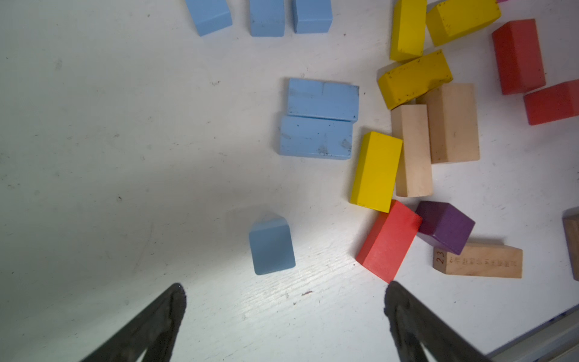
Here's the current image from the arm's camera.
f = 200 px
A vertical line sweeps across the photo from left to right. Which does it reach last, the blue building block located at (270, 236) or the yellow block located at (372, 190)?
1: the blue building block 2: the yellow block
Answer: 2
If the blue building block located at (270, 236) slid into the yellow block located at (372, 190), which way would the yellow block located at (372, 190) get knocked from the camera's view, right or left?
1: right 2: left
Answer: 1
